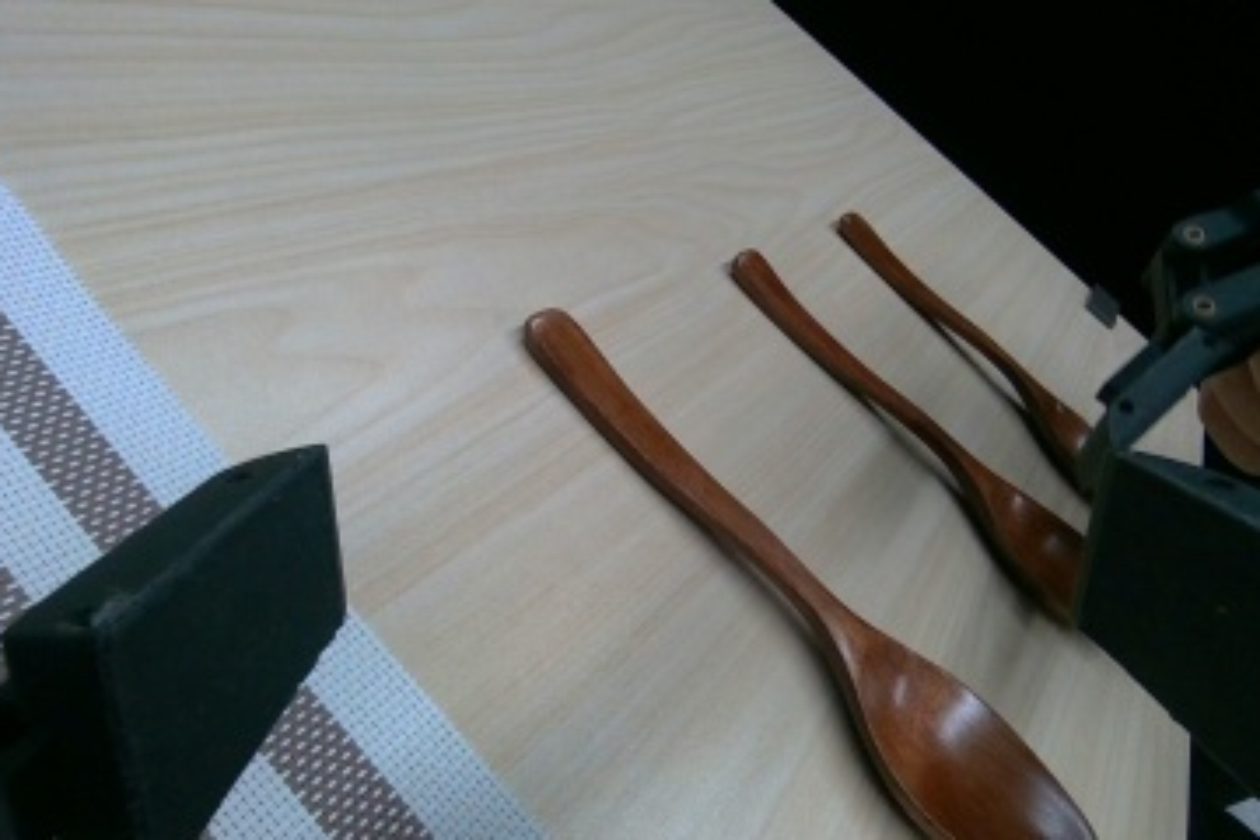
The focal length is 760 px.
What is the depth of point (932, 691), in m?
0.18
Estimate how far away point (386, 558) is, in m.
0.15
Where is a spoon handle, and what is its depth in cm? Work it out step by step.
Location: (561, 344)
Opposite edges: (530, 316), (838, 641)
Apparent size = √((838 - 530)² + (641 - 316)²) = 448 px
Real size ≈ 11.2 cm
Depth = focal length · real size / apparent size = 760 · 11.2 / 448 = 19.0 cm
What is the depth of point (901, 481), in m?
0.25
